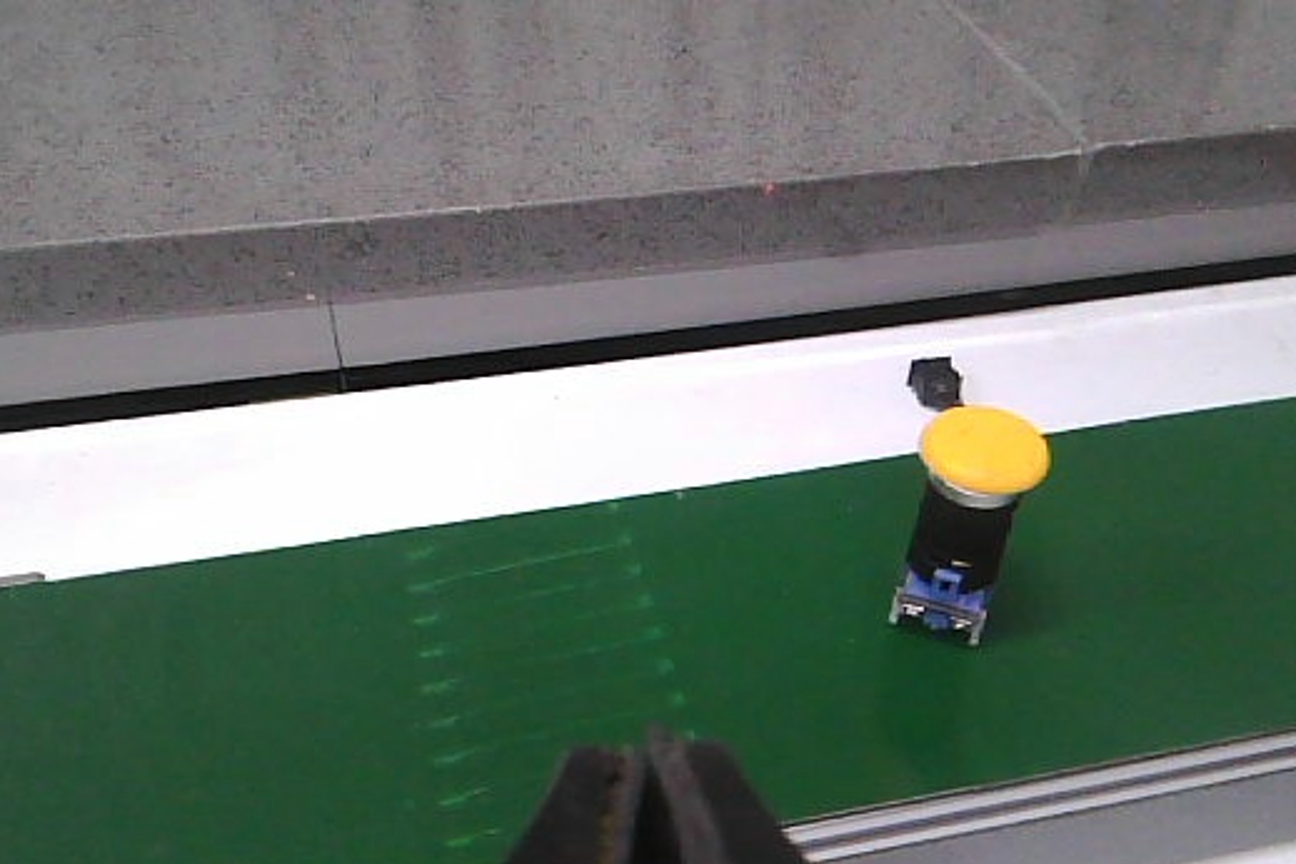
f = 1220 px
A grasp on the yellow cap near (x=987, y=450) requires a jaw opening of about 3.6 centimetres.
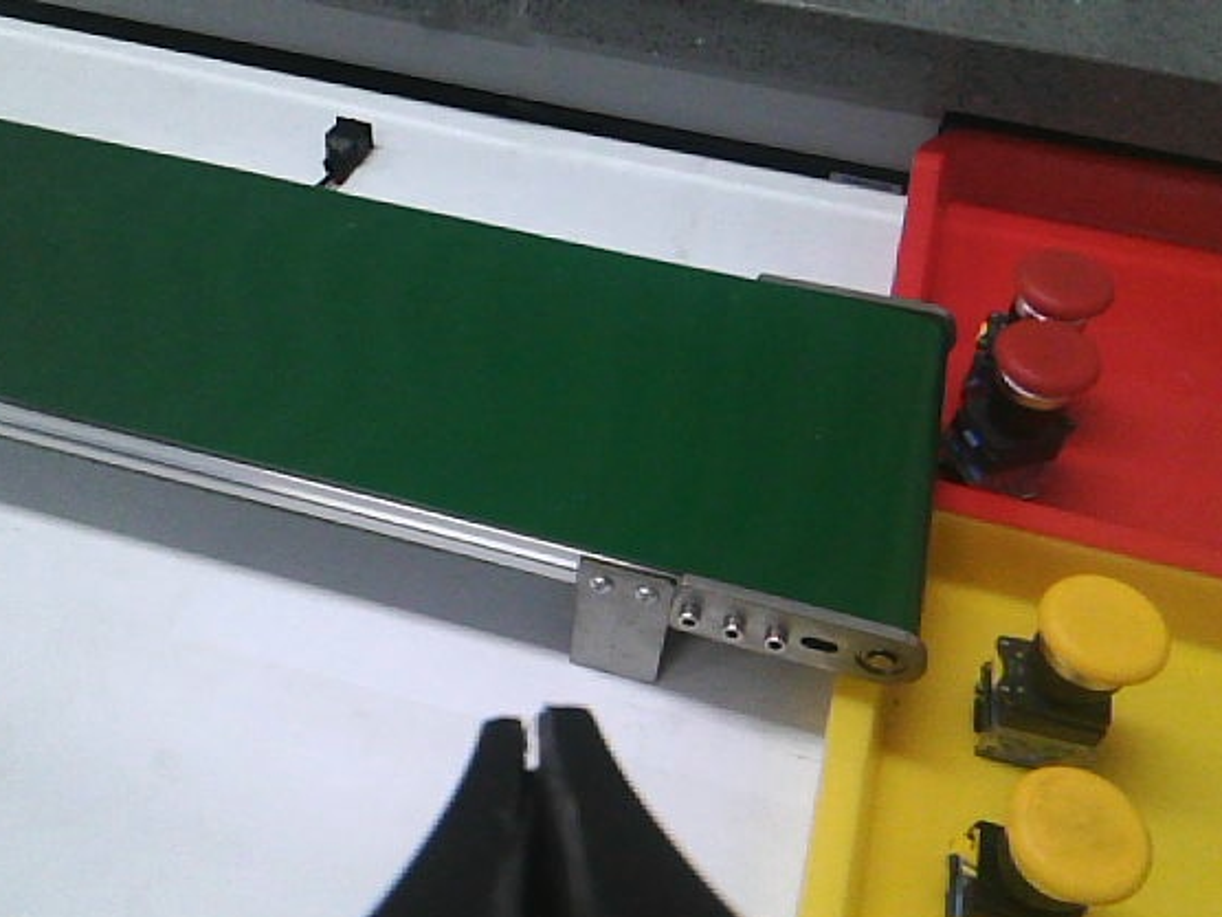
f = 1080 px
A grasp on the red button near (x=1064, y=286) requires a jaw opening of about 3.6 centimetres.
